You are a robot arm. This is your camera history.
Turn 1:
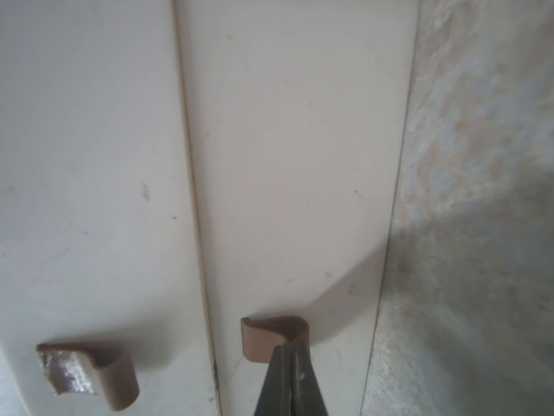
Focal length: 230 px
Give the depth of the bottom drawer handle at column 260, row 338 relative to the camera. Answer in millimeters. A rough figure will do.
94

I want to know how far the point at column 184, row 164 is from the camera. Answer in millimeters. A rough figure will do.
80

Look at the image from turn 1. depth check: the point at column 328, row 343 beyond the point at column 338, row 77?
Yes

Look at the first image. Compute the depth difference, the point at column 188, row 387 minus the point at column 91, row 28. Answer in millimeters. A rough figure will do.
34

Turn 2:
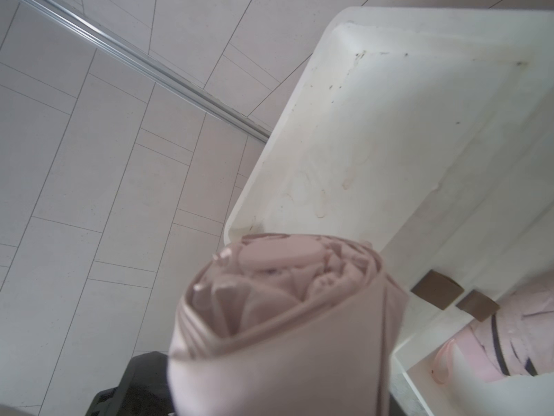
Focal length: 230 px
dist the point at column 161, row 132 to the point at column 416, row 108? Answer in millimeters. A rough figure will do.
597

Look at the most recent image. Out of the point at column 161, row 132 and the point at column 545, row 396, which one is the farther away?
point at column 161, row 132

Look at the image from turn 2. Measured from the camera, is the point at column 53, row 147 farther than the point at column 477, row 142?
Yes

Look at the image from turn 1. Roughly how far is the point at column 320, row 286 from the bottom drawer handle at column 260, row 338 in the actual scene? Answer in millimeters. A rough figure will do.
32

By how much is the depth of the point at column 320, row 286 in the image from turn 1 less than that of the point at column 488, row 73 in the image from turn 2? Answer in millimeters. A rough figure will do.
28

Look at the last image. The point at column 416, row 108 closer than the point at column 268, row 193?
Yes

